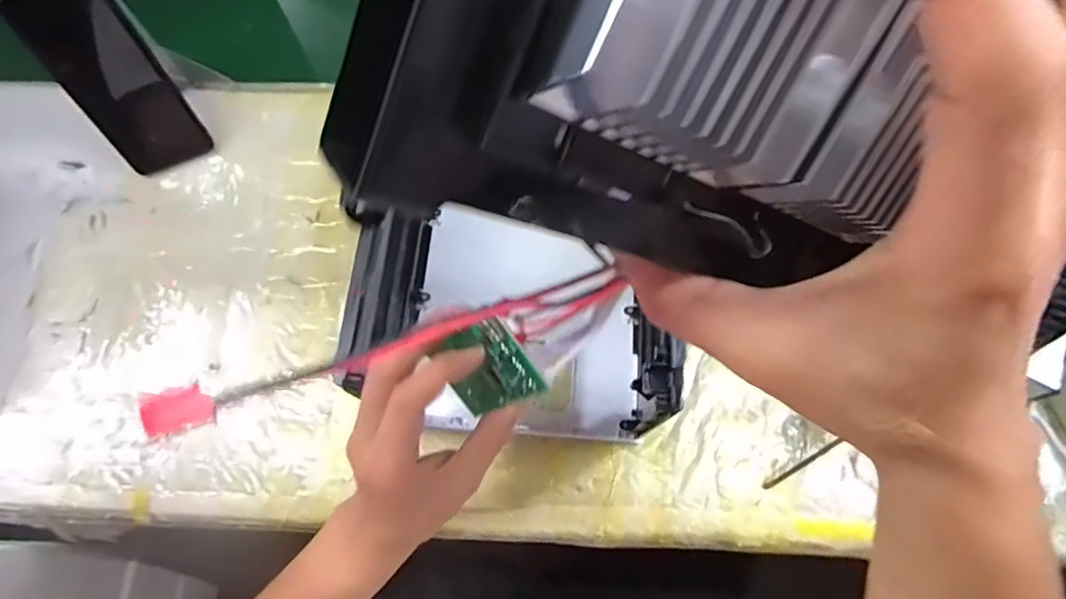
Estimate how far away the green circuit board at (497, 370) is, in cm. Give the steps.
Endpoints: (461, 330), (512, 403)
Real size ≈ 5.1 cm
Apparent size = √((512 - 461)² + (403 - 330)²) = 89 px
Focal length ≈ 570 px
Depth = focal length · real size / apparent size = 570 · 5.1 / 89 = 32.7 cm
